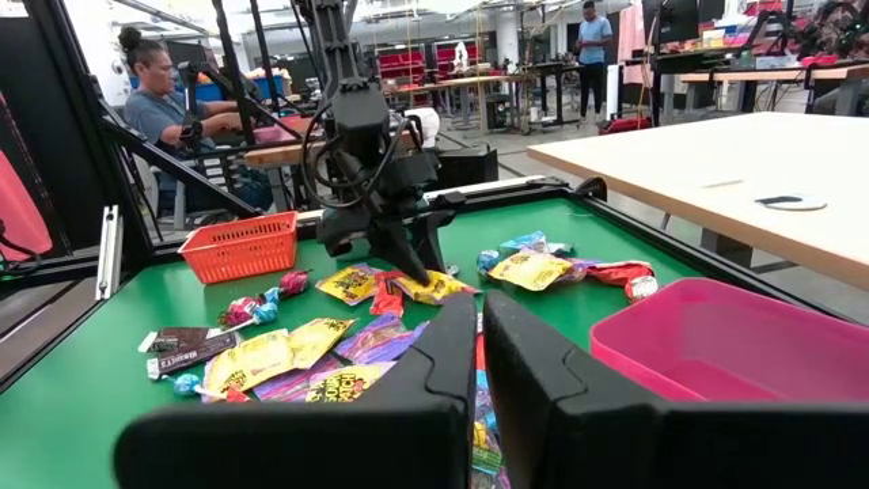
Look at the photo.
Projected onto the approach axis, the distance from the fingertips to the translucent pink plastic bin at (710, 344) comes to 199 millimetres.
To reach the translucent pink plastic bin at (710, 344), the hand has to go right.
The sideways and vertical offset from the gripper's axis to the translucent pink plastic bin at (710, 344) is 206 millimetres to the right and 138 millimetres down.
